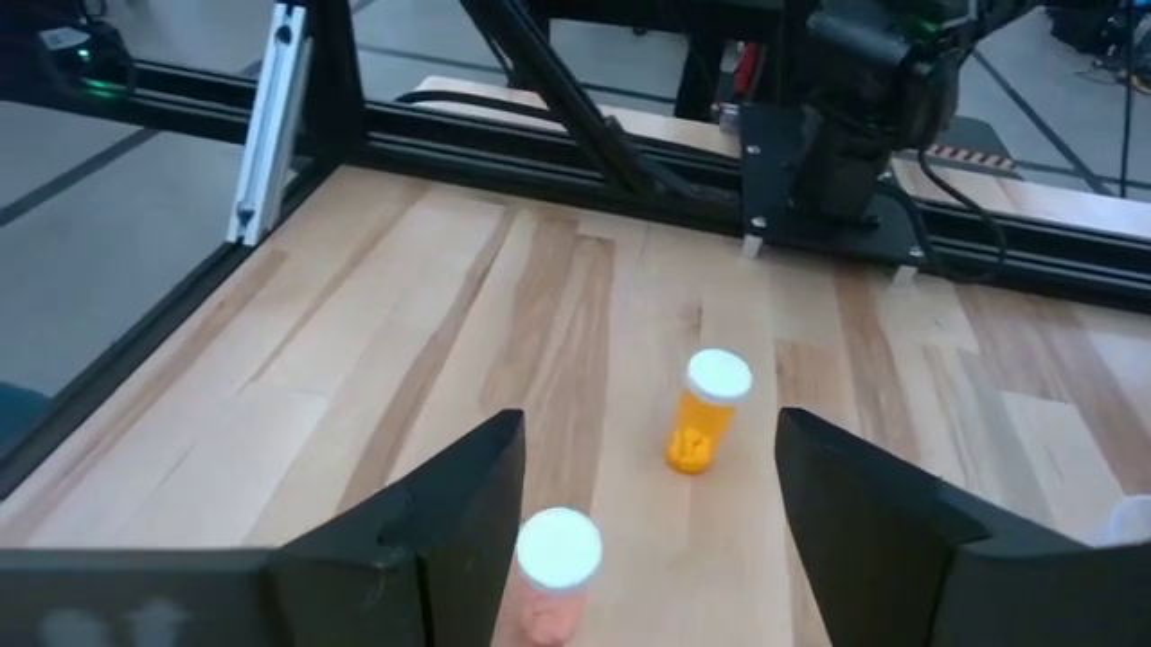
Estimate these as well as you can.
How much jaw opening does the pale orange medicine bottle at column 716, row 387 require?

I'd estimate 2.2 cm.

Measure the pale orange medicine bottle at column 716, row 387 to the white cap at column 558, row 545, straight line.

I'd say 9.3 cm.

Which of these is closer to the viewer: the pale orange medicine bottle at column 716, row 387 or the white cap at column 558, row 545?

The white cap.

